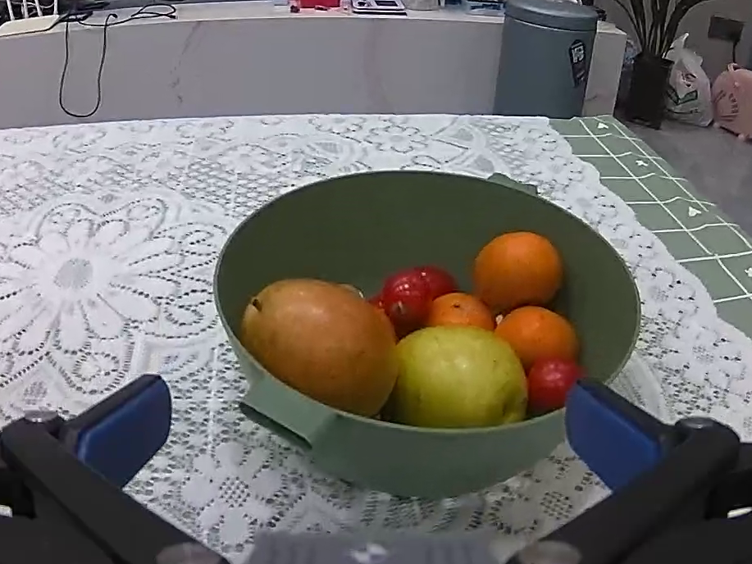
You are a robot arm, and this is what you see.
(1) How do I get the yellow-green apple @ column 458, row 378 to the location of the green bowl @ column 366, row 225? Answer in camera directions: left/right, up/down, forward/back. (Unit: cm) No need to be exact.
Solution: 4 cm left, then 7 cm up, then 11 cm forward
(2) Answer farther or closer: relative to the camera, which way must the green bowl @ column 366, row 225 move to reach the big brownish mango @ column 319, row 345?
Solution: closer
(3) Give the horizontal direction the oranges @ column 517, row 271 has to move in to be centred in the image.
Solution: left
